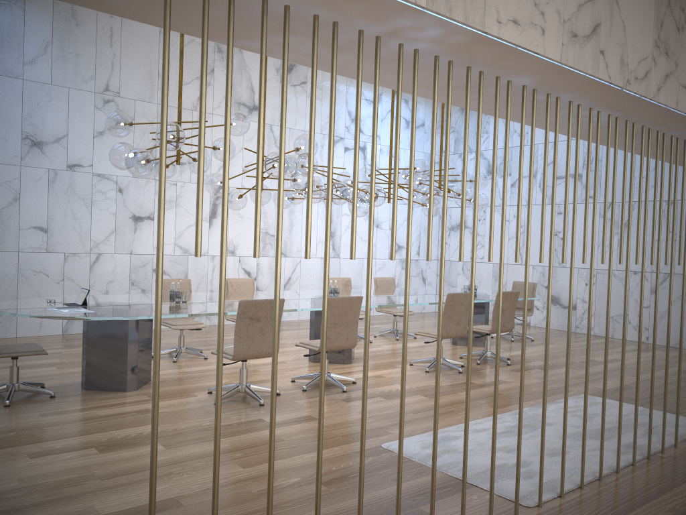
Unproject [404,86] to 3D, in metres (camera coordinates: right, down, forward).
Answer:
(0.37, -1.03, 3.59)

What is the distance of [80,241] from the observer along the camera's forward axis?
30.1 ft

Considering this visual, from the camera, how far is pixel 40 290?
29.1ft

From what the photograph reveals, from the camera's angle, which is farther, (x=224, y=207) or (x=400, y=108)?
(x=400, y=108)

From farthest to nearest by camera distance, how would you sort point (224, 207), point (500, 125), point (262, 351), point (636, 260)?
point (500, 125)
point (262, 351)
point (636, 260)
point (224, 207)

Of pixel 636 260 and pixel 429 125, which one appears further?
pixel 429 125

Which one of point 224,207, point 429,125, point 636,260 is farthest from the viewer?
point 429,125

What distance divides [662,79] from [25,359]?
23.7 feet

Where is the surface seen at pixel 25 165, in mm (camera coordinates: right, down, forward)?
(-4631, -1335, 8673)

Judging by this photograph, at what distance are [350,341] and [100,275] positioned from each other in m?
5.00

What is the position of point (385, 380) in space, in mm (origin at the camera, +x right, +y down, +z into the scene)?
(486, 1405, 6788)

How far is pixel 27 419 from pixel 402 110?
411 inches

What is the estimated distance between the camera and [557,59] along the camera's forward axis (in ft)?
9.87

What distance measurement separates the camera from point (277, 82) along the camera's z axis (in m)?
11.3

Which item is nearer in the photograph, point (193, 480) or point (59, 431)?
point (193, 480)

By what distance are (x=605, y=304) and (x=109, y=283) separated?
8.76 metres

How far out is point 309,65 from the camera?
3.24 meters

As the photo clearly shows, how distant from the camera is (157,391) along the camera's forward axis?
80.3 inches

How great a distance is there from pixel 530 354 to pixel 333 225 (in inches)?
197

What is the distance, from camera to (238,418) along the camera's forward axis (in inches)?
202

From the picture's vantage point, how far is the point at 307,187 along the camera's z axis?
2.41 m

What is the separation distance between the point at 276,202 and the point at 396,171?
5.15 meters

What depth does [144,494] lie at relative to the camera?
139 inches
